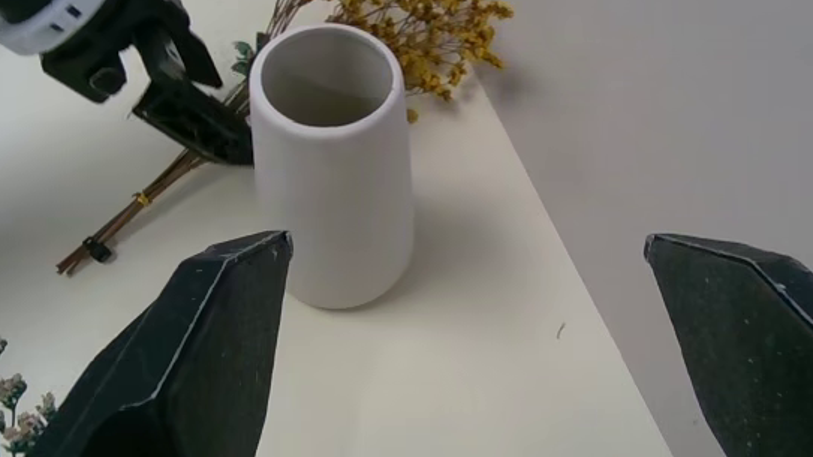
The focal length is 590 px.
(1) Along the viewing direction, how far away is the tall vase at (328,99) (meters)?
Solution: The depth is 0.253 meters.
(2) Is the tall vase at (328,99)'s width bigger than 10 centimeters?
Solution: No
